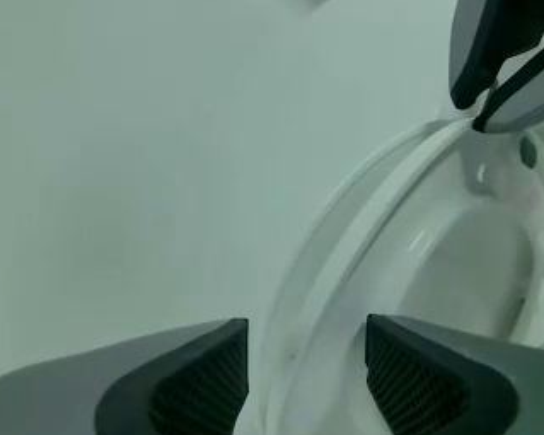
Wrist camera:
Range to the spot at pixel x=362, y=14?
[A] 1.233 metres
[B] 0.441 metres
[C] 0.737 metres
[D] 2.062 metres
[B]
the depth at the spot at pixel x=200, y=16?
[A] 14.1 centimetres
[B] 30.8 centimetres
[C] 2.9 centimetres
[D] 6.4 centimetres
[B]
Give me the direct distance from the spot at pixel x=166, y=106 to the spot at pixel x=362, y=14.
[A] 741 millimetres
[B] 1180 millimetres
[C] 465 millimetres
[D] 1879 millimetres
[C]
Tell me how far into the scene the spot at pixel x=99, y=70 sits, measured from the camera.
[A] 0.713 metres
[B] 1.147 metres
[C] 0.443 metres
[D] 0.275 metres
[D]
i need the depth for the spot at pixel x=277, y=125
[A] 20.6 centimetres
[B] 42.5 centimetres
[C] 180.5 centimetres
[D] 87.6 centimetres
[B]
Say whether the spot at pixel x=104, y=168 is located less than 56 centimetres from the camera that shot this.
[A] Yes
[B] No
[A]
